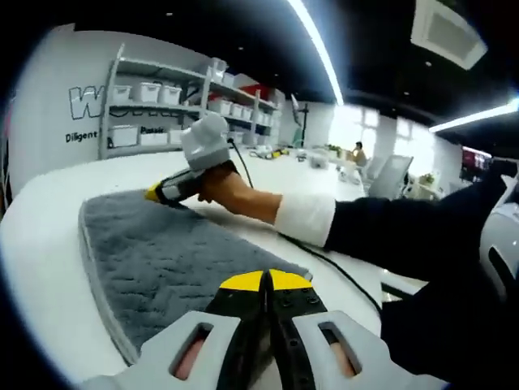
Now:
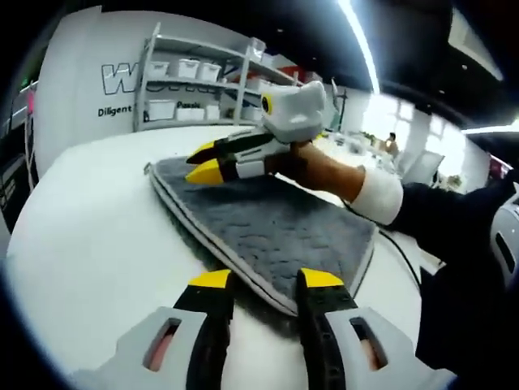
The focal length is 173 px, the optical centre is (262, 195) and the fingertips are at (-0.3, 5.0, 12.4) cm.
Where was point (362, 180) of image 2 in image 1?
[277, 203]
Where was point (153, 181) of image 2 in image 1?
[80, 221]
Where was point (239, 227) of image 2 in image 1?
[125, 281]
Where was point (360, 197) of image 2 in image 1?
[280, 220]
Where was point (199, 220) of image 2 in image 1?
[96, 270]
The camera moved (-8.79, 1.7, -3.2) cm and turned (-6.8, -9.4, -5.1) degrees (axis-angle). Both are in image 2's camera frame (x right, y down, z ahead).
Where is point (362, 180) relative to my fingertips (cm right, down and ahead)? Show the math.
Match in image 1: (277, 203)
Lens distortion: too large to triangulate
Estimated depth ~ 23.7 cm
Right of the camera ~ 15.5 cm
Down from the camera ~ -2.2 cm
Offset = (right, down, depth) - fingertips = (15.5, -2.2, 23.7) - (-0.3, 5.0, 12.4) = (15.8, -7.2, 11.3) cm
Is that point where the fingertips would close? no
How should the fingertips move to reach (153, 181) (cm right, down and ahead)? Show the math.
Match in image 1: (80, 221)
Lens distortion: too large to triangulate
Estimated depth ~ 23.4 cm
Right of the camera ~ -17.3 cm
Down from the camera ~ -2.1 cm
Offset = (right, down, depth) - fingertips = (-17.3, -2.1, 23.4) - (-0.3, 5.0, 12.4) = (-17.0, -7.1, 11.0) cm
Is that point where the fingertips would close? no
